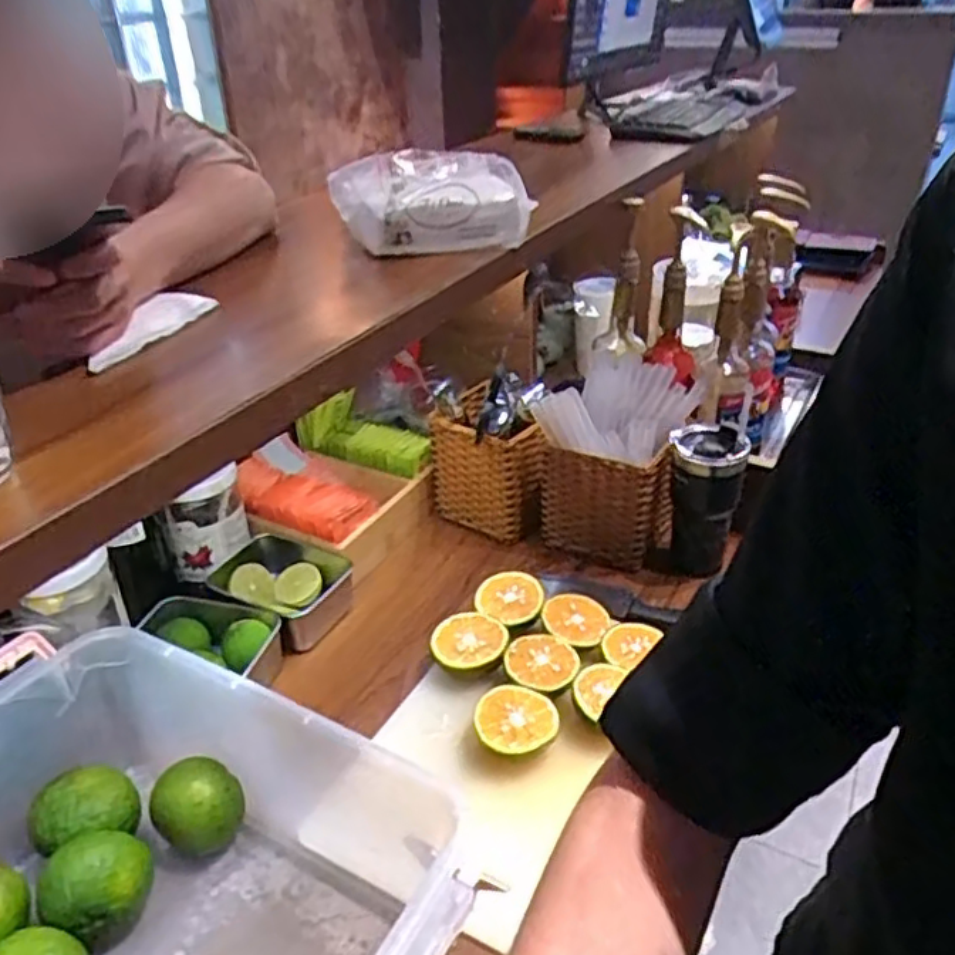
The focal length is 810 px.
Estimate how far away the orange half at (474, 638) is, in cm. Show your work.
Endpoints: (429, 641), (508, 641)
Real span: about 7.7 cm
Span in the image = 508 - 429 = 79 px
Distance from the camera = focal length * real span / span in the image = 810 * 7.7 / 79 = 78.9 cm
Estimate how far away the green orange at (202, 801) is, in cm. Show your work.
Endpoints: (196, 755), (196, 859)
Real span: about 8.0 cm
Span in the image = 859 - 755 = 104 px
Distance from the camera = focal length * real span / span in the image = 810 * 8.0 / 104 = 62.3 cm
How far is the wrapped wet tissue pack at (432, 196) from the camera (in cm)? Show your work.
Endpoints: (339, 215), (536, 202)
Real span: about 20.8 cm
Span in the image = sqrt((536 - 339)^2 + (215 - 202)^2) = 197 px
Distance from the camera = focal length * real span / span in the image = 810 * 20.8 / 197 = 85.5 cm
